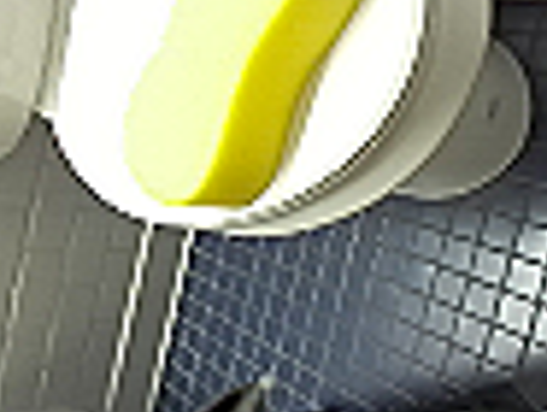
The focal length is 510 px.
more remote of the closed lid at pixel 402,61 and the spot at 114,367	The spot at 114,367.
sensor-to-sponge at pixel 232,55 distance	33.9 cm.
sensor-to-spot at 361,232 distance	86.6 cm.
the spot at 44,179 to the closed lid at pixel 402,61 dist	77.7 cm.
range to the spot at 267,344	100.1 cm.
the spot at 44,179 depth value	93.7 cm.
